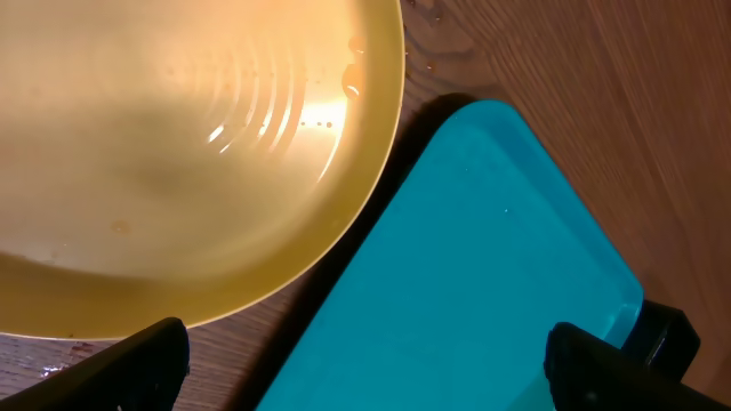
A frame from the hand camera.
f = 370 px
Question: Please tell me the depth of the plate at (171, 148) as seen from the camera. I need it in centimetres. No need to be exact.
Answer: Approximately 15 centimeters.

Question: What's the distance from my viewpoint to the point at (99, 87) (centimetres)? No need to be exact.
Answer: 13 centimeters, roughly.

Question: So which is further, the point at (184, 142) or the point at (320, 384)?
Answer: The farther one is the point at (320, 384).

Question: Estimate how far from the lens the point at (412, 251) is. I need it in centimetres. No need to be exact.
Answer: Roughly 23 centimeters from the viewpoint.

